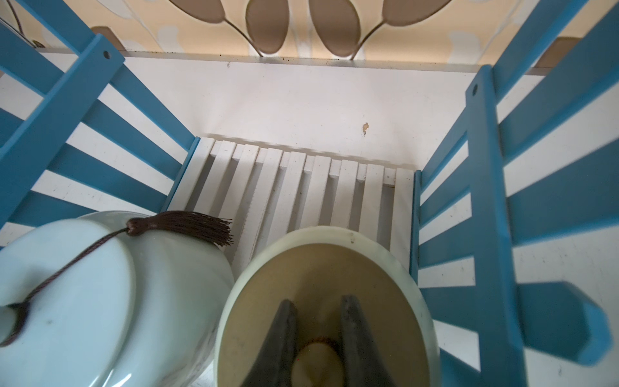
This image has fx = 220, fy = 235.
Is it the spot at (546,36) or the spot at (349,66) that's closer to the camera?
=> spot at (546,36)
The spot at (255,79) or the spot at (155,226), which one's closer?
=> spot at (155,226)
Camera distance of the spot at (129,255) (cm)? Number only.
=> 11.4
